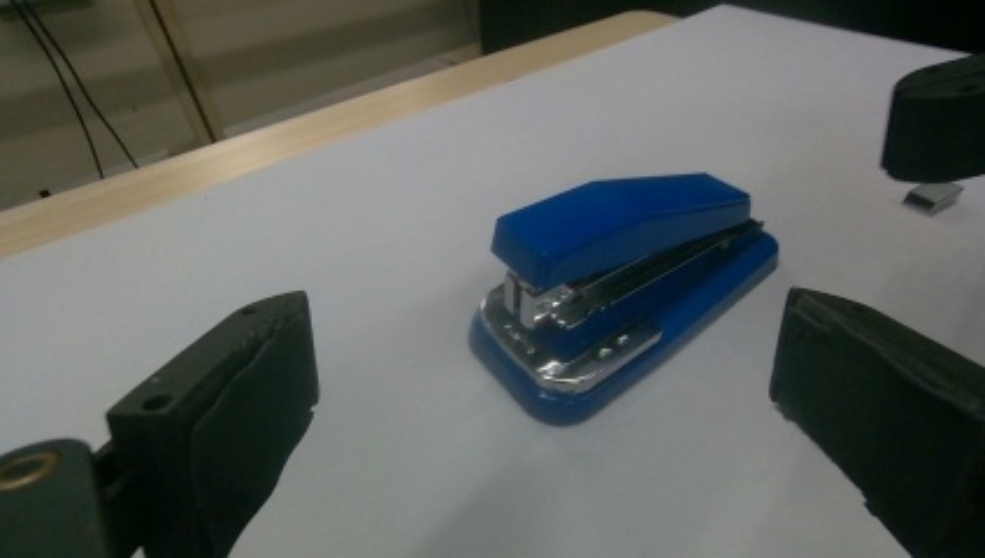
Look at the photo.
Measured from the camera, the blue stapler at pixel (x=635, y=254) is 16.4 cm away.
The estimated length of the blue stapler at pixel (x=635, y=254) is 11.3 cm.
